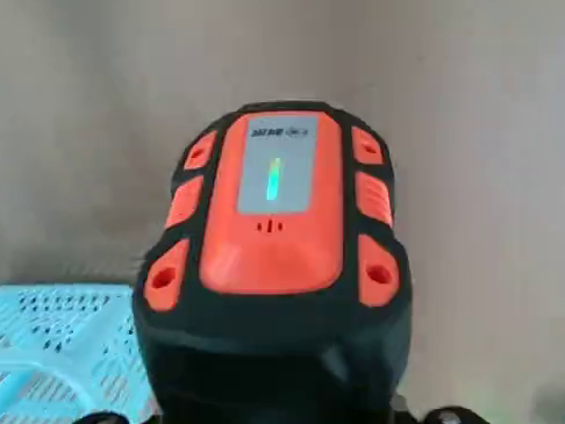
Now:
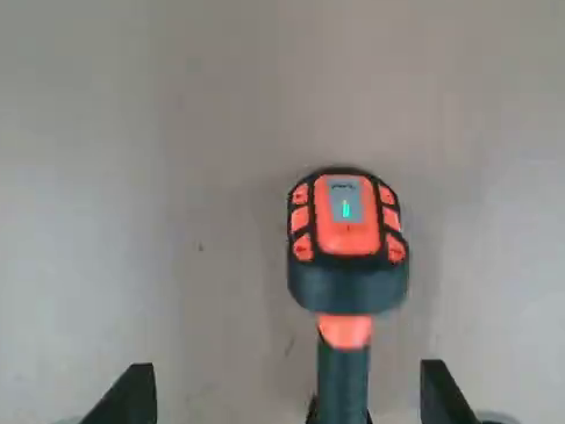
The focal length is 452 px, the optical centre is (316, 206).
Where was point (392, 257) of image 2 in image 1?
moved
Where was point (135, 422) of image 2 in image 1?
on the gripper
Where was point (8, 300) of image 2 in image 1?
[210, 54]
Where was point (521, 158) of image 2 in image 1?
out of view
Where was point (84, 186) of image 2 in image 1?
out of view
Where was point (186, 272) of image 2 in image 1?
[341, 17]
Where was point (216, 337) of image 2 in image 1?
[365, 70]
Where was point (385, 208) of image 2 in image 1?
moved
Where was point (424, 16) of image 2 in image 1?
out of view
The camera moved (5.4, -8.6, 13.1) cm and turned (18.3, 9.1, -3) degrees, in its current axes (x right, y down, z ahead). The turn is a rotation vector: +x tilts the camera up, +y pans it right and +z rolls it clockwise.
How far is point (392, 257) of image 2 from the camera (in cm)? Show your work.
Match in image 1: it moved, so can't triangulate
Depth by eye ~ 24.9 cm
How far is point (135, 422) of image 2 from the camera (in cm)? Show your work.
Match in image 1: it moves with the camera, so can't triangulate
Depth by eye ~ 12.8 cm
